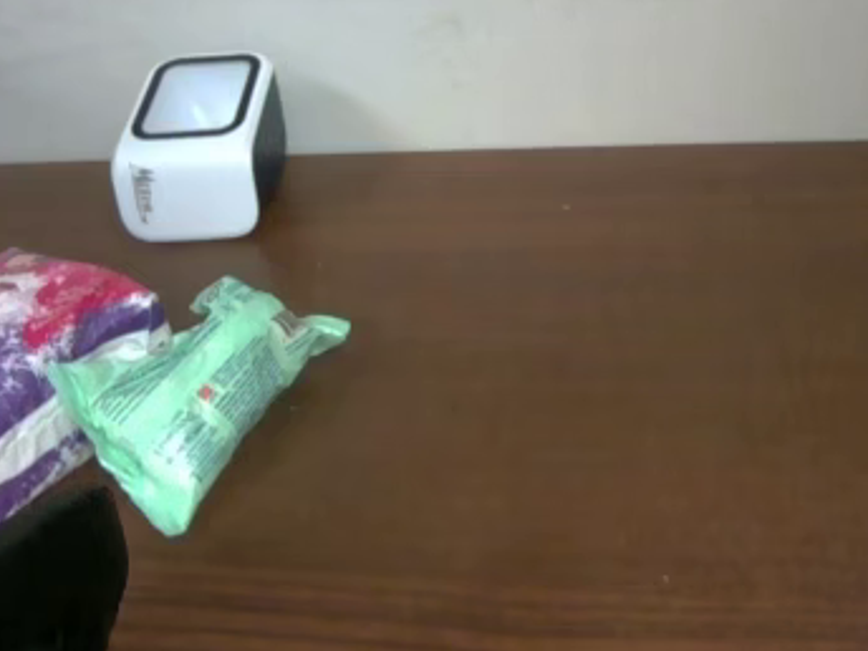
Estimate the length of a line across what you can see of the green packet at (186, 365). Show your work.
Physical size ≈ 9.5 cm
Edge pixels: (103, 465), (250, 289)
Size in the image = √((250 − 103)² + (465 − 289)²) = 229 px
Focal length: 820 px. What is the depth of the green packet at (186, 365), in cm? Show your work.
Distance from the camera = focal length × physical size / size in the image = 820 × 9.5 / 229 = 34.0 cm
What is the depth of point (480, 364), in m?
0.405
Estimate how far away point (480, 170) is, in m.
0.612
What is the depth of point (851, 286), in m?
0.449
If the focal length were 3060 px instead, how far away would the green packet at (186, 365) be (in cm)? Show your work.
Distance from the camera = focal length × physical size / size in the image = 3060 × 9.5 / 229 = 126.9 cm
